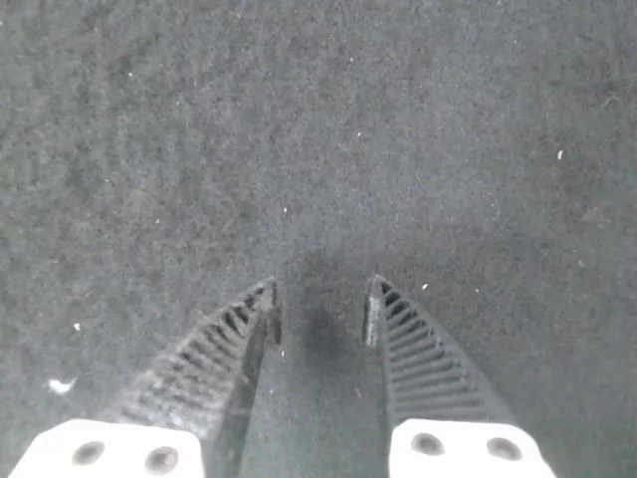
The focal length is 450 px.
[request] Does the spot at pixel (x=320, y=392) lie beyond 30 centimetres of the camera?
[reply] no
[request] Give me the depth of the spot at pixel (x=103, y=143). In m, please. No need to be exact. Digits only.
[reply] 0.14
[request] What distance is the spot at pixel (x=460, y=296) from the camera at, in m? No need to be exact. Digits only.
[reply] 0.13
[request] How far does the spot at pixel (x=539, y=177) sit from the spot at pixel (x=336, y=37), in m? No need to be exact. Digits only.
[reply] 0.07
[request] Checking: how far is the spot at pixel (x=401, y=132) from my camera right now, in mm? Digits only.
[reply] 137
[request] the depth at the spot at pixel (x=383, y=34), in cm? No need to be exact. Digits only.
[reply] 14
